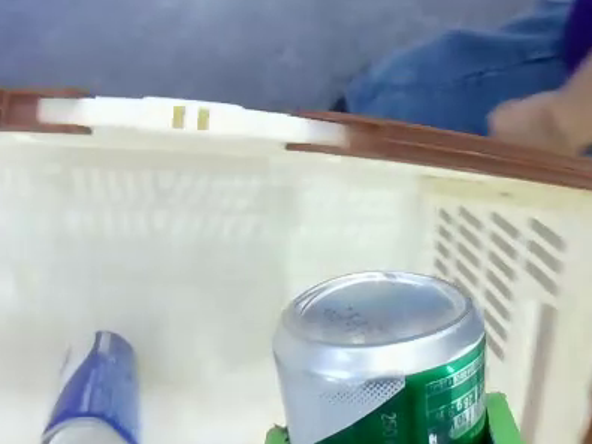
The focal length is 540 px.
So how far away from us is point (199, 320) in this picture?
About 361mm
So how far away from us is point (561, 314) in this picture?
About 242mm
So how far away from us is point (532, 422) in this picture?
About 256mm
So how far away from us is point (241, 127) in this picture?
About 167mm
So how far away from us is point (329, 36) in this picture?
About 1254mm
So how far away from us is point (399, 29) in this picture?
About 1296mm
